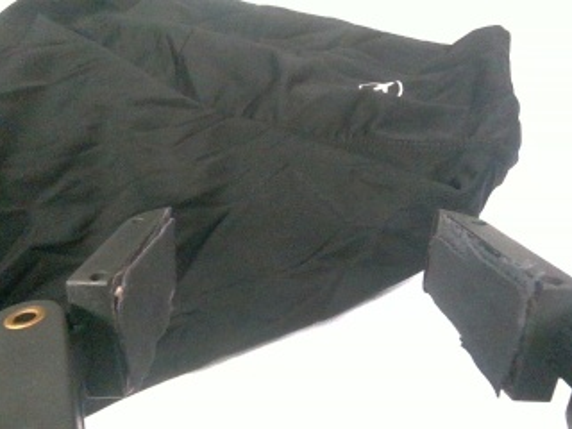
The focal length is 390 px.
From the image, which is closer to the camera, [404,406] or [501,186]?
[404,406]

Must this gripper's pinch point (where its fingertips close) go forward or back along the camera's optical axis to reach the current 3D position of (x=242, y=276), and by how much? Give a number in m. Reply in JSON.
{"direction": "forward", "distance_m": 0.047}

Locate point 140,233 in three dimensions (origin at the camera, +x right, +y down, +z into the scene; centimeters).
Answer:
(-3.2, 0.4, 8.3)

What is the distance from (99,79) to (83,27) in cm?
7.6

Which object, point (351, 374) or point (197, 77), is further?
point (197, 77)

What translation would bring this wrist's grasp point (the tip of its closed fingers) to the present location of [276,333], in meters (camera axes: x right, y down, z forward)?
(-0.006, 0.040, 0.037)

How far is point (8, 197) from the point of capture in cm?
18.3

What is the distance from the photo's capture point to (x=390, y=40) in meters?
0.25

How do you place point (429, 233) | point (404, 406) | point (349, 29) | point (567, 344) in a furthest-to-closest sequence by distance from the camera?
1. point (349, 29)
2. point (429, 233)
3. point (404, 406)
4. point (567, 344)

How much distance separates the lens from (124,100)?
0.21 metres

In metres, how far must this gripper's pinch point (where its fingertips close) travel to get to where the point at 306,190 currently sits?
0.07

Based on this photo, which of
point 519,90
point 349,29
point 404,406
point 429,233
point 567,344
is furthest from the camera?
point 349,29

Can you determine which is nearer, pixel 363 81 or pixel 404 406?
pixel 404 406

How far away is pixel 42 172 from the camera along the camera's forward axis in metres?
0.19

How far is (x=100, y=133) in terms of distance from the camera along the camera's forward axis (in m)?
0.20

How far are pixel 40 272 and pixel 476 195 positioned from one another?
193 mm

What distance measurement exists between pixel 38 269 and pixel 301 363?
12.4 centimetres

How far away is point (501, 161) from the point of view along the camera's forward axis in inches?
6.84

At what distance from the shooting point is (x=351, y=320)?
152mm

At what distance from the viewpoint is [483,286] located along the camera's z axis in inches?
3.10

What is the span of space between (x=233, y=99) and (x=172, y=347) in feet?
0.44

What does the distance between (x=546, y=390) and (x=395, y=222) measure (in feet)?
0.31

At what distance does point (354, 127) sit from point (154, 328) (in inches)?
5.62

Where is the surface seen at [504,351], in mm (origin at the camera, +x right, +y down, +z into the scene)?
(39, 25, 72)

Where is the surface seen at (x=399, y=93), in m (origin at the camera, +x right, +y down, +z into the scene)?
(0.061, -0.066, 0.215)

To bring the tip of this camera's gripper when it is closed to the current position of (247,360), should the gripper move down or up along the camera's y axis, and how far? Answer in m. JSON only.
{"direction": "down", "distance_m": 0.049}

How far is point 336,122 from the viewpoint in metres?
0.20
